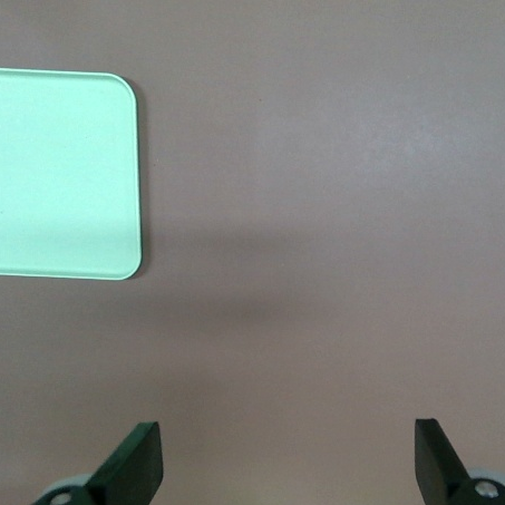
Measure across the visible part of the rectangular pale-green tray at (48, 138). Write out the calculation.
Physical span ≈ 26.6 cm
Opposite edges: (49, 71), (49, 275)
Span in pixels = 275 − 71 = 204 px
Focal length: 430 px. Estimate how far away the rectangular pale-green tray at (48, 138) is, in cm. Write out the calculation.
Distance from the camera = focal length × physical span / span in pixels = 430 × 26.6 / 204 = 56.1 cm
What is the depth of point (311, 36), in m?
0.53
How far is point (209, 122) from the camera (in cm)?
55.1
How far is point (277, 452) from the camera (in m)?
0.65
